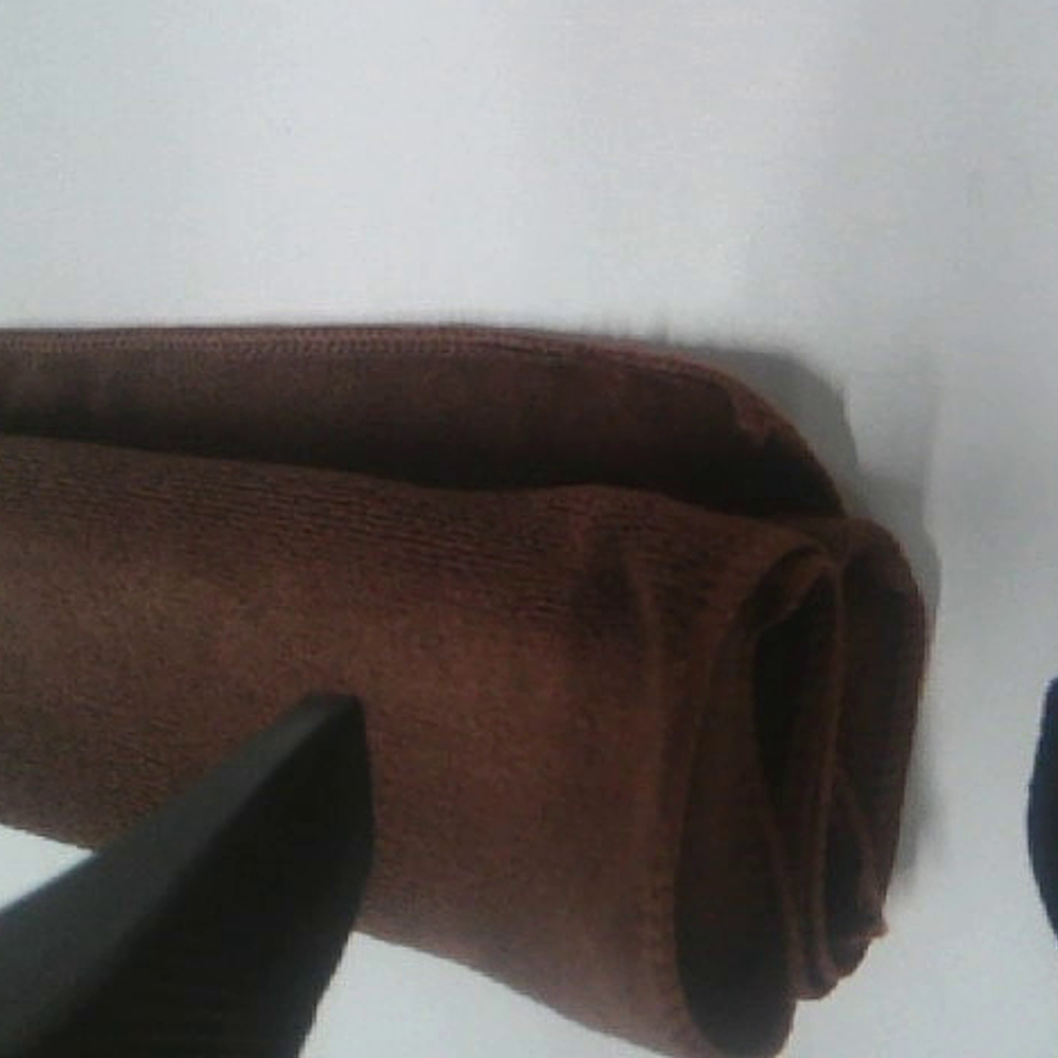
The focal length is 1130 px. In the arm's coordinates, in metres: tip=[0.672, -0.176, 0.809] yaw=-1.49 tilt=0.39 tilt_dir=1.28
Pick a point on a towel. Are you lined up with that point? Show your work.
Towel: pixel (618, 629)
Spot straight below the gripper: (801, 627)
Offset right in the image ≈ -0.020 m
Offset up in the image ≈ 0.005 m
Image right, in the arm's axes = (cos(yaw), sin(yaw)) = (cos(-1.49), sin(-1.49)) = (0.081, -0.997)
Image up, in the arm's axes = (-sin(yaw), cos(yaw)) = (0.997, 0.081)
Move = offset right × image right + offset up × image up = -0.020 × (0.081, -0.997) + 0.005 × (0.997, 0.081) = (0.003, 0.020) m
New position = tip + move = (0.672, -0.176) + (0.003, 0.020) = (0.675, -0.156) m
Length of the move = √(0.003² + 0.020²) = 0.02022 m
Lined up (within 0.02 m)? 0.02022 ≥ 0.02, so no
